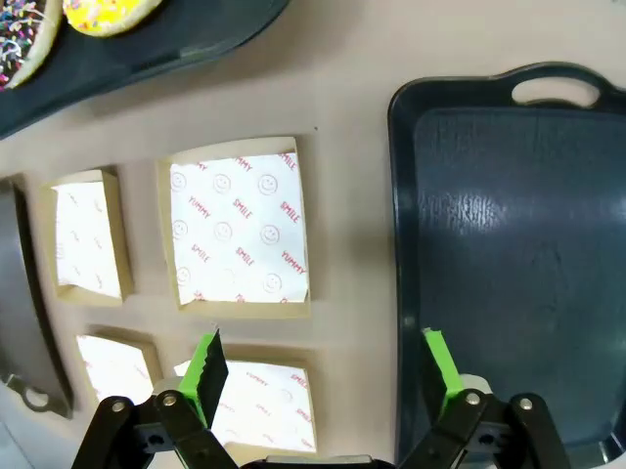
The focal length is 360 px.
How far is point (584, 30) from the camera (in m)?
0.21
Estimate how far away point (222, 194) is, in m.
0.31
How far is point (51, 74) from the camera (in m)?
0.22
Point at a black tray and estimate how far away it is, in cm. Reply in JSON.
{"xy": [518, 244], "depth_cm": 25.8}
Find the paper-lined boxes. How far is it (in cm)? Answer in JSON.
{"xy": [239, 226], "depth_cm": 31.5}
